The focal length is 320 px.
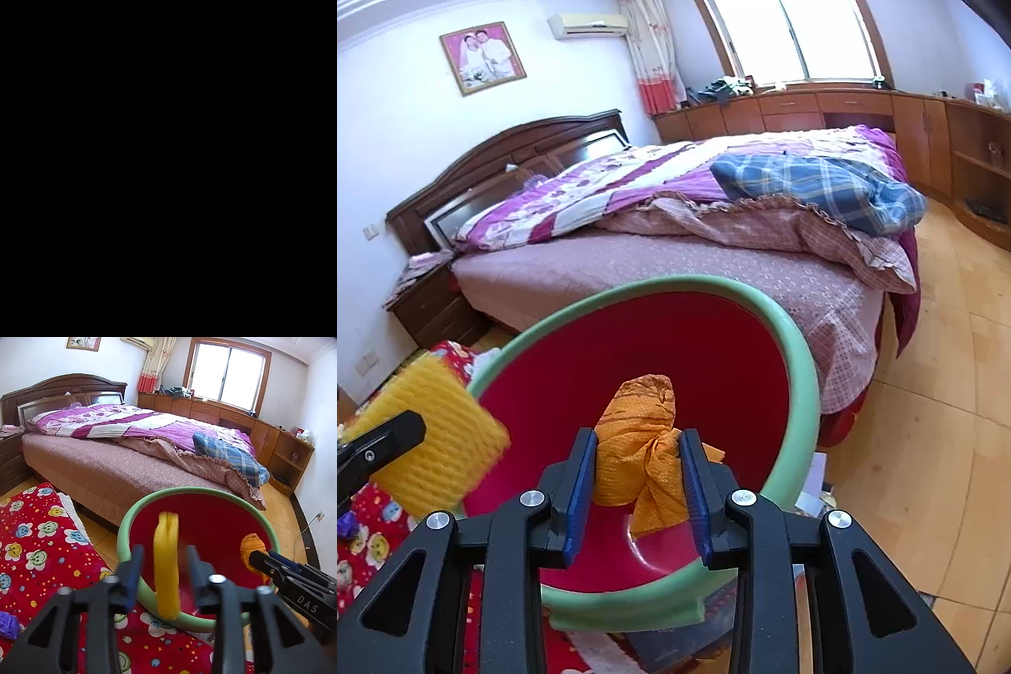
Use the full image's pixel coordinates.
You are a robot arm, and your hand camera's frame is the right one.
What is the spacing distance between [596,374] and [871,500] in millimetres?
654

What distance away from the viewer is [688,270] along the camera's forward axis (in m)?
0.543

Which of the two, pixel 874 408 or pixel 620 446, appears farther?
pixel 874 408

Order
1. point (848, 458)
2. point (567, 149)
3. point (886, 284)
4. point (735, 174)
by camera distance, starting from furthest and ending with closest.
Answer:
1. point (567, 149)
2. point (848, 458)
3. point (735, 174)
4. point (886, 284)

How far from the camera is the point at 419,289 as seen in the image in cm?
129.8

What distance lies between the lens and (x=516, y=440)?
0.240 m

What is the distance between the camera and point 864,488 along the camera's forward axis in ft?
1.863

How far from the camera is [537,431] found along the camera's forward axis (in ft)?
0.858

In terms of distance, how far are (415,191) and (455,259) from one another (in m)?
0.611

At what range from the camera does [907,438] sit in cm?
61.7

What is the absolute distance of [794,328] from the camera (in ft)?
0.540

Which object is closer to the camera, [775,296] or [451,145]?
[775,296]

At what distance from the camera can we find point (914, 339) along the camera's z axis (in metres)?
0.830

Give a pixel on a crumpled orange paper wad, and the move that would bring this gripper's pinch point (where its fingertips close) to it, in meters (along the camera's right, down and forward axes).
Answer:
(631, 451), offset (-0.002, -0.003, -0.017)

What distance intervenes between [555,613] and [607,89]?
10.787 ft

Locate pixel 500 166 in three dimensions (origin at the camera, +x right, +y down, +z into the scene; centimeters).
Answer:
(-115.2, -121.2, 174.5)

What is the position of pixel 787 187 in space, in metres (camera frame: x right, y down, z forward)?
(0.176, -0.228, 0.431)

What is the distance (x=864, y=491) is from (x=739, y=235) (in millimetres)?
599

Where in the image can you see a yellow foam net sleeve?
(439, 431)
